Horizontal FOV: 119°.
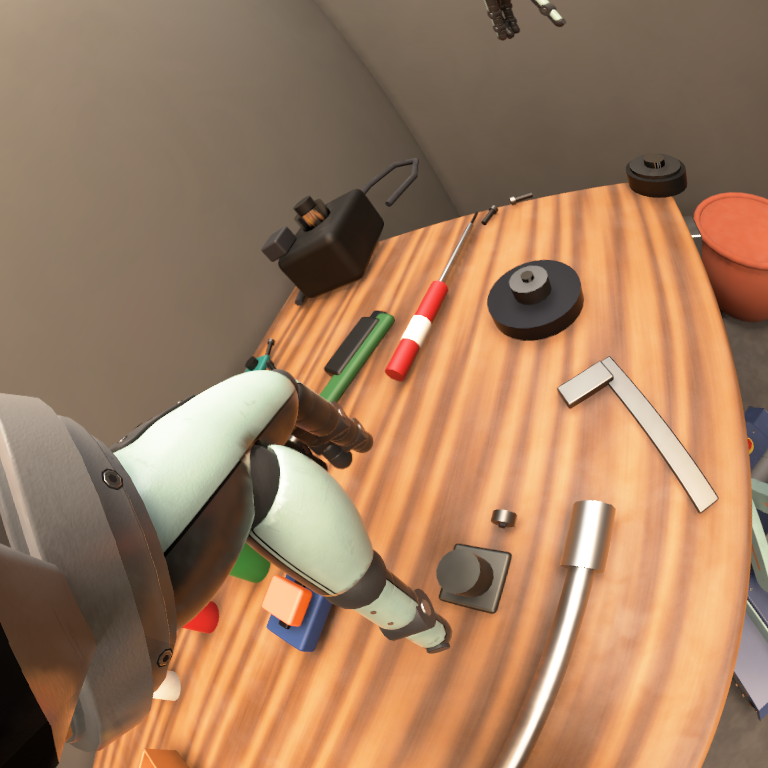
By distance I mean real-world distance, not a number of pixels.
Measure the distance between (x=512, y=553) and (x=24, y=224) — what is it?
0.84 metres

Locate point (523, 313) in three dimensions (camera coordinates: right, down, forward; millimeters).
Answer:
(159, -80, 395)

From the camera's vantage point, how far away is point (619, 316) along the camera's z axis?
13.49 inches

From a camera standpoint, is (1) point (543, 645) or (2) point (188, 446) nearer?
(2) point (188, 446)

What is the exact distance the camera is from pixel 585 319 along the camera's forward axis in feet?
1.21

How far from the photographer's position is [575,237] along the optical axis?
448mm

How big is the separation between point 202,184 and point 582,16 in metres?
1.38

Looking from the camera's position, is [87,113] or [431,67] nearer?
[87,113]

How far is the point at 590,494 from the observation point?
267mm

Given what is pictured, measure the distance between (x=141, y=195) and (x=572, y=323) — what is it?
0.78 metres

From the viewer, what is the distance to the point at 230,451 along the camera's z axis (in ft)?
0.25

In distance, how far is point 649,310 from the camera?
32.3 centimetres

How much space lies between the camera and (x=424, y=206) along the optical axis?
1411 mm

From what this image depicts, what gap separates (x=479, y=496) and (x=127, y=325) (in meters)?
0.64

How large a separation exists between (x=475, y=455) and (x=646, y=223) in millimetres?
402

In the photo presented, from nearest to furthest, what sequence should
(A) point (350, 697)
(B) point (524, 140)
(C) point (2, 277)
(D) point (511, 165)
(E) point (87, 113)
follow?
(A) point (350, 697), (C) point (2, 277), (E) point (87, 113), (B) point (524, 140), (D) point (511, 165)

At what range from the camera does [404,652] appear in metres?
0.27

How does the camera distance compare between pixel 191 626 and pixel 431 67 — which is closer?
pixel 191 626

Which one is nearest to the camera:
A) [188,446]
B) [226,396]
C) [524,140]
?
[188,446]

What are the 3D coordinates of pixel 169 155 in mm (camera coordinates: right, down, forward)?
(-459, -489, 588)

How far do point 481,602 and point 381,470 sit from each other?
189mm

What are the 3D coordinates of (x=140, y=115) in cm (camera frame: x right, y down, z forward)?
(-52.0, -57.3, 51.4)

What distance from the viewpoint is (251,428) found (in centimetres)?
8.9
